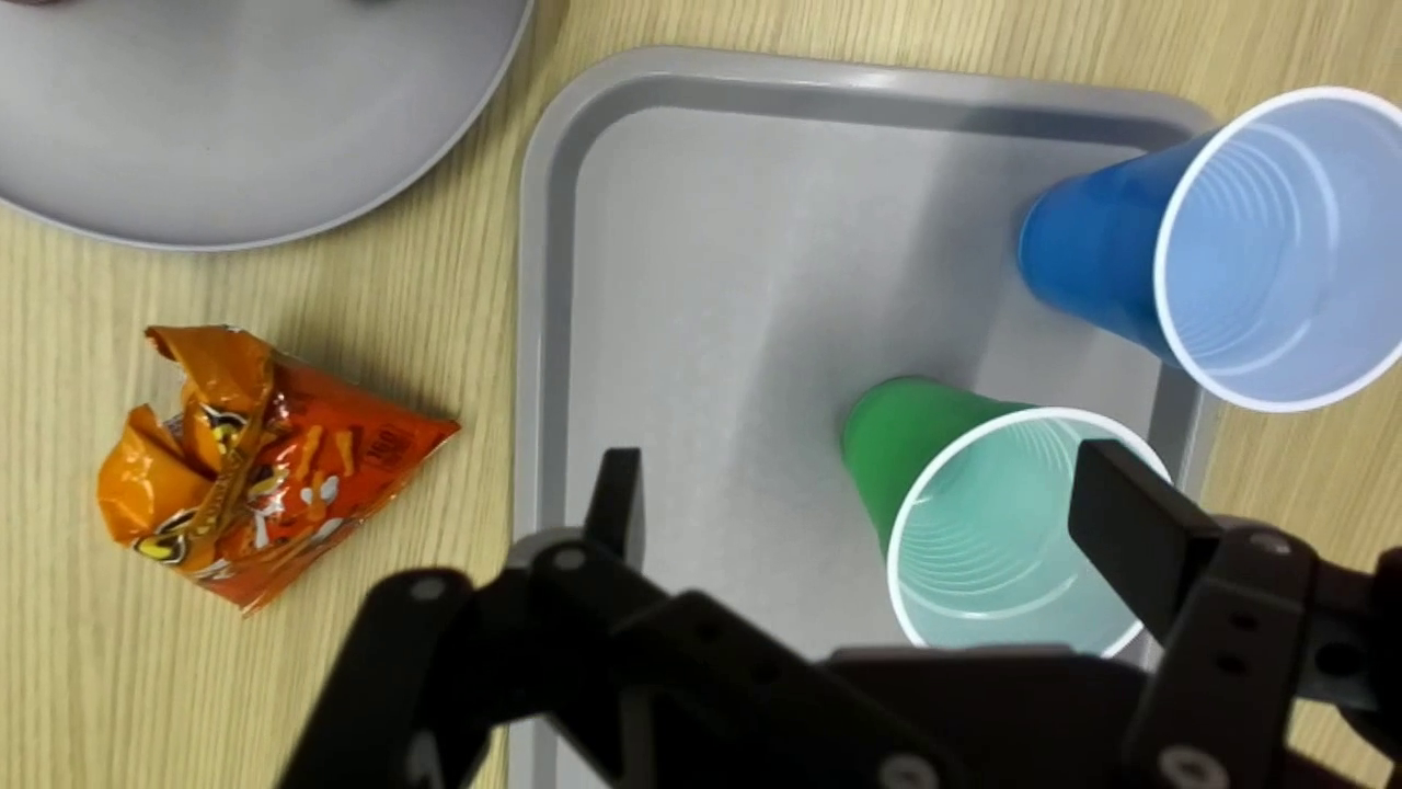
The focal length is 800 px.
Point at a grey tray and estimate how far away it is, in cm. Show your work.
Pixel: (776, 201)
Endpoints: (518, 346), (1160, 365)
Size in the image = √((1160 − 518)² + (365 − 346)²) = 642 px
Physical size ≈ 28.4 cm
Depth = focal length × physical size / size in the image = 800 × 28.4 / 642 = 35.4 cm
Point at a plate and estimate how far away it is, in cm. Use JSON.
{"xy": [221, 122], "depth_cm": 30.0}
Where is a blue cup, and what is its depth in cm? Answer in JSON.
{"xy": [1214, 248], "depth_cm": 31.1}
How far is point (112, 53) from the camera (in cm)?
29.0
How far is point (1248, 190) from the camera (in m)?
0.288
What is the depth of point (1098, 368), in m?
0.361
